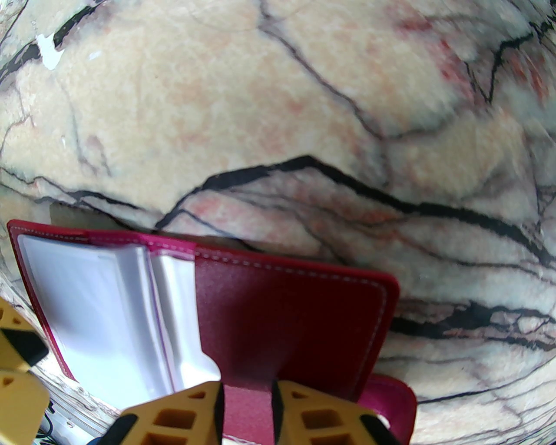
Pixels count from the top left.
Where along the depth axis is the spot at 77,414, counting from the camera in centimetres? Roughly is fine. Tell me briefly. -> Looking through the camera, the spot at 77,414 is about 20cm away.
Range to the spot at 157,123 in centimetres? Roughly is fine. Tell me briefly. -> The spot at 157,123 appears at a camera distance of 8cm.
Estimate the camera's range to the spot at 265,186. (Unit: centimetres) Roughly is fine. Tell me briefly. -> In camera coordinates, the spot at 265,186 has a depth of 7cm.
The spot at 289,41 nearer to the lens than the spot at 82,158? Answer yes or no. -> yes
Say the depth of the spot at 346,410. (Unit: centimetres) Roughly is fine. Tell me briefly. -> In camera coordinates, the spot at 346,410 has a depth of 6cm.
Judging from the image, how far is the spot at 77,414 from the spot at 82,158 in centimetres? Roughly is fine. Tell me briefly. -> The actual distance between the spot at 77,414 and the spot at 82,158 is close to 27cm.
i need the depth for the spot at 201,191
(Unit: centimetres) Roughly is fine. Tell me briefly. -> Along the camera's viewing axis, the spot at 201,191 is 8cm out.
What's the straight distance from the spot at 157,123 over to the spot at 346,410 in centimetres? Roughly is fine. Tell me briefly. -> The straight-line distance between the spot at 157,123 and the spot at 346,410 is 10cm.
